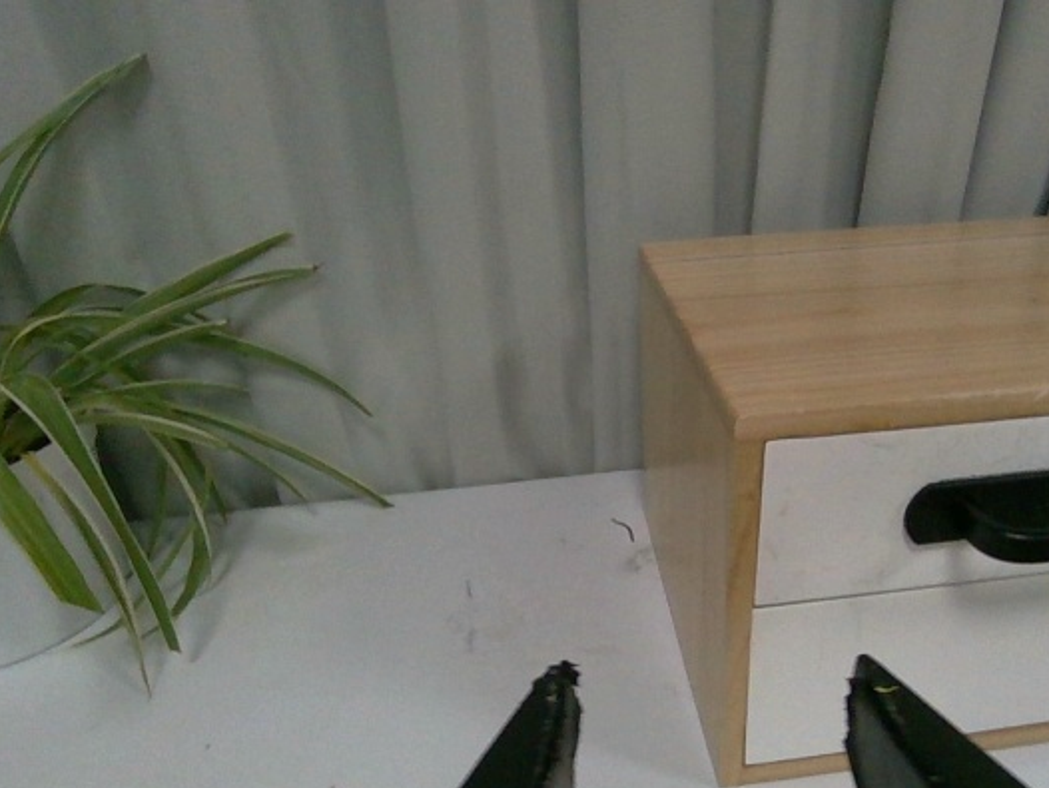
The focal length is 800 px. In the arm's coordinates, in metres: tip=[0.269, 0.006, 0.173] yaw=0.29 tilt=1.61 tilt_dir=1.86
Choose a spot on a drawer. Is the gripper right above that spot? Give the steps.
Drawer: at (838, 493)
Spot straight below the gripper: below the image
Gap right in the image: about 0.078 m
Gap up in the image: about 0.192 m
Image right, in the arm's axes = (cos(yaw), sin(yaw)) = (cos(0.29), sin(0.29)) = (0.958, 0.286)
Image up, in the arm's axes = (-sin(yaw), cos(yaw)) = (-0.286, 0.958)
Move = gap right * image right + gap up * image up = 0.078 * (0.958, 0.286) + 0.192 * (-0.286, 0.958) = (0.020, 0.206) m
New position = tip + move = (0.269, 0.006) + (0.020, 0.206) = (0.289, 0.212) m
Length of the move = sqrt(0.020^2 + 0.206^2) = 0.207 m
Lined up (within 0.02 m)? 0.207 >= 0.02, so no
